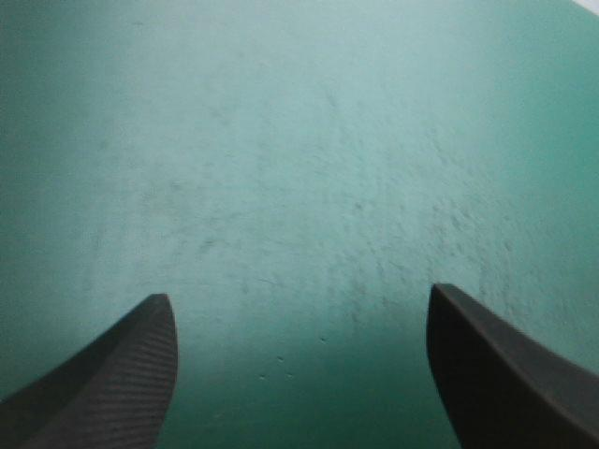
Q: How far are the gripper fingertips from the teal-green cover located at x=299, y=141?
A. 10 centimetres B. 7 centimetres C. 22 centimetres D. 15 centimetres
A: C
